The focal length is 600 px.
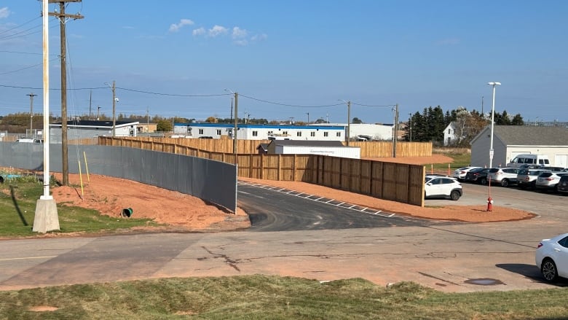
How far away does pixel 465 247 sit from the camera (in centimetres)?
2173

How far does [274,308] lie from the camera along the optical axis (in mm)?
11188

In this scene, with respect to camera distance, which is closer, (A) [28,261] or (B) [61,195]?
(A) [28,261]

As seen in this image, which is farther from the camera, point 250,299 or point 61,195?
point 61,195

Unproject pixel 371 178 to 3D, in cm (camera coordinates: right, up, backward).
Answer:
(586, -128, -4044)

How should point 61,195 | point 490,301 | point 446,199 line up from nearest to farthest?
point 490,301, point 61,195, point 446,199

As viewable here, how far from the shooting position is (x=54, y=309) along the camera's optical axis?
38.0 feet

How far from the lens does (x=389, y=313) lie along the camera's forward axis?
1077cm

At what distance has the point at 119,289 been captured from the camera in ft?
43.7

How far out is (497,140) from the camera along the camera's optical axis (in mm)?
67375

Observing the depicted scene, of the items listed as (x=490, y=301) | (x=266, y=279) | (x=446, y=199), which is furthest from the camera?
(x=446, y=199)

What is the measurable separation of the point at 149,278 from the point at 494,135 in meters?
59.3

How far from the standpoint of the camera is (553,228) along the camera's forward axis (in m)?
27.4

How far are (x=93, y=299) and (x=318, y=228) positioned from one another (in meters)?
15.2

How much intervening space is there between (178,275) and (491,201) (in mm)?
23195

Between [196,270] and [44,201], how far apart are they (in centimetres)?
940

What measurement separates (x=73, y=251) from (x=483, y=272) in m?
12.6

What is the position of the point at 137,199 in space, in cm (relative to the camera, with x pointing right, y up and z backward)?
(-807, -216, -3303)

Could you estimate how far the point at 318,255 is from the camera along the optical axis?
769 inches

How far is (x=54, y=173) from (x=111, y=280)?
41251 mm

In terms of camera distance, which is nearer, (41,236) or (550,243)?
(550,243)

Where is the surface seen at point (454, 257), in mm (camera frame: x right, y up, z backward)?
(5549, -3184, -19594)

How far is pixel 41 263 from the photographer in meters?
17.0
